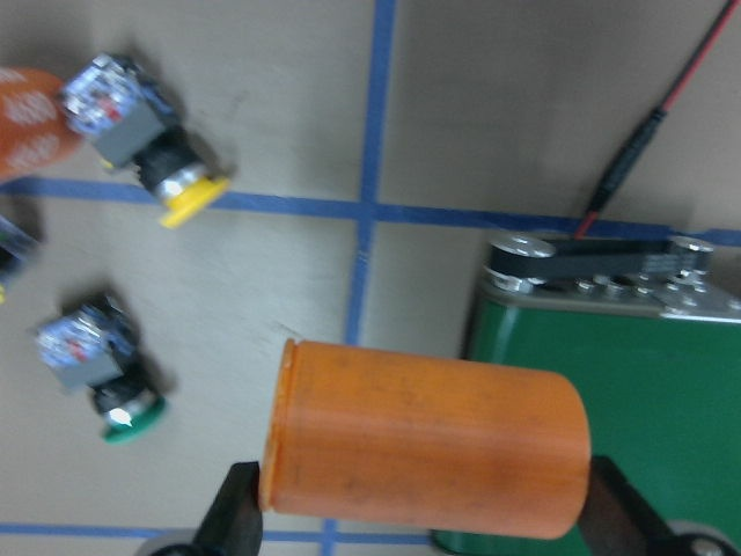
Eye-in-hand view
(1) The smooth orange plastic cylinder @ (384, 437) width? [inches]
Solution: 1.7 in wide.
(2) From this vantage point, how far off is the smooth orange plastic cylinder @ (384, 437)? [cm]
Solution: The smooth orange plastic cylinder @ (384, 437) sits about 13.5 cm away.
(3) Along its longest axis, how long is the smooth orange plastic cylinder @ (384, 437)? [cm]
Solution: About 8.2 cm.
